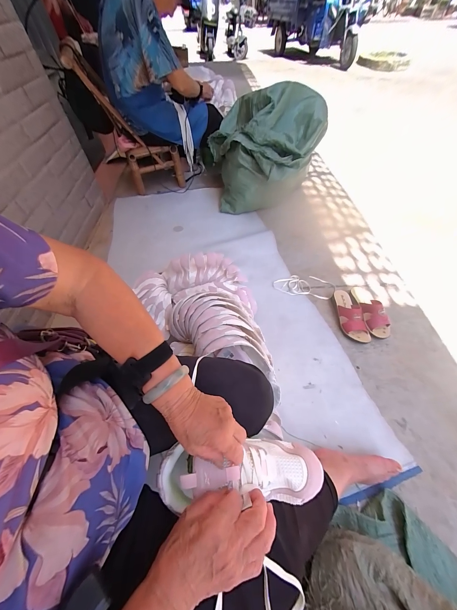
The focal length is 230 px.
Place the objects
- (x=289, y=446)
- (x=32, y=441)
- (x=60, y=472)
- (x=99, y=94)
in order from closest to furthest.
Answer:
(x=32, y=441) < (x=60, y=472) < (x=289, y=446) < (x=99, y=94)

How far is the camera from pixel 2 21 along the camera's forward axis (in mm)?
666

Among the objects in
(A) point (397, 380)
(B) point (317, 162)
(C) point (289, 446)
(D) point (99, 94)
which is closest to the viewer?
(C) point (289, 446)

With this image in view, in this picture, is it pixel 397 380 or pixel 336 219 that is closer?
pixel 397 380

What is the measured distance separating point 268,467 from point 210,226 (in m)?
1.131

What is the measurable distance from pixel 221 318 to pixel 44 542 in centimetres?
42.7

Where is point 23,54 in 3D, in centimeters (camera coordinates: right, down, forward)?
(-67.5, -82.1, 74.3)

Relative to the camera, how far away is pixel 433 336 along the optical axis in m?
0.843

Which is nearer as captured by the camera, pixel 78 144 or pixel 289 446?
pixel 289 446

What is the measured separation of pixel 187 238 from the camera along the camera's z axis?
1.162 m

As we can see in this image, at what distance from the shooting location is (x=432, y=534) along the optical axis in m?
0.531

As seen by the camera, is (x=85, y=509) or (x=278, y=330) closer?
(x=85, y=509)

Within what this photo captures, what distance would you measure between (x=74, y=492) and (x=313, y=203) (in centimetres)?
143.4

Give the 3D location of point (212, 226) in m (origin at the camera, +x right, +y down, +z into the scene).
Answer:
(-0.089, -0.428, 1.227)

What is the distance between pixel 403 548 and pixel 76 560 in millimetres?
697

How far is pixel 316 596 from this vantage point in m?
0.419

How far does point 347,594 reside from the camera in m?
0.408

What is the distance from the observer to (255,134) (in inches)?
39.51

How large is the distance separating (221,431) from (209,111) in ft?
5.164

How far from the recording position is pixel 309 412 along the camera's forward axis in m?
0.690

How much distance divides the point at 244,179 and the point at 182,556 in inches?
49.02

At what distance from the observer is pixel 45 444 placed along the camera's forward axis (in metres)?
0.201

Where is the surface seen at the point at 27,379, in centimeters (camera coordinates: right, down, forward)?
(-17.3, 6.4, 19.4)
